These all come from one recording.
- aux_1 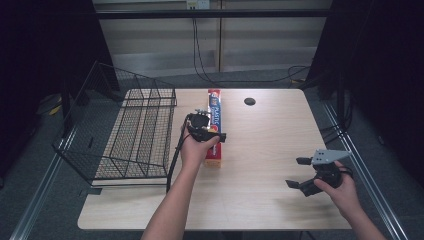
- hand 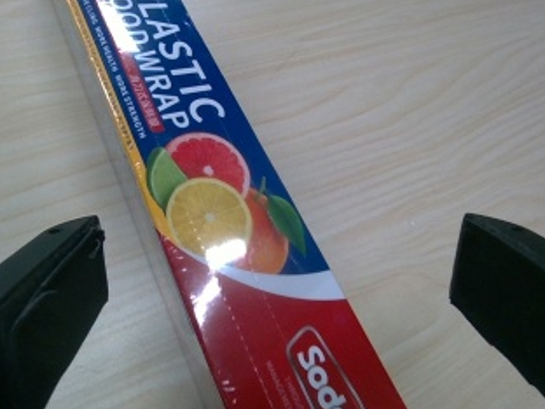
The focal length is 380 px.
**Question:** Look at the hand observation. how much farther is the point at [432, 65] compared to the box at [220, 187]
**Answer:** 5.8 inches

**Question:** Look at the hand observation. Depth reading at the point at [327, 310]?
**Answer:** 4.8 inches

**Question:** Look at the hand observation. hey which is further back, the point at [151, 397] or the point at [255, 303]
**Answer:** the point at [151, 397]

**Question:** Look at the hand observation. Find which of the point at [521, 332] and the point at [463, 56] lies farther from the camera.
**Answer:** the point at [463, 56]

